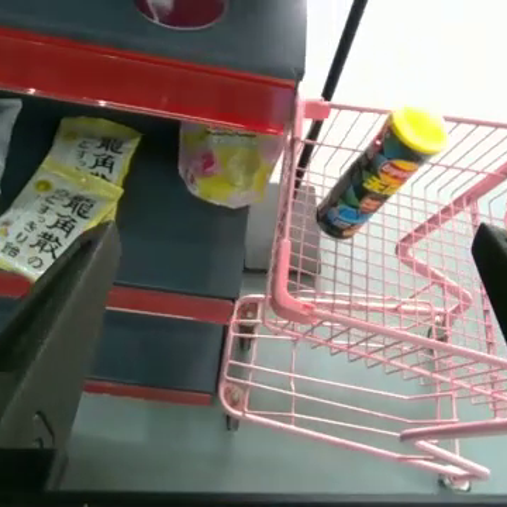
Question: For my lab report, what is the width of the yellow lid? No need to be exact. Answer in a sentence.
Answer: The breadth of the yellow lid is about 0.06 m.

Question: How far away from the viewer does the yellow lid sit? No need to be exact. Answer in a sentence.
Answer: The distance from the camera to the yellow lid is 0.48 m.

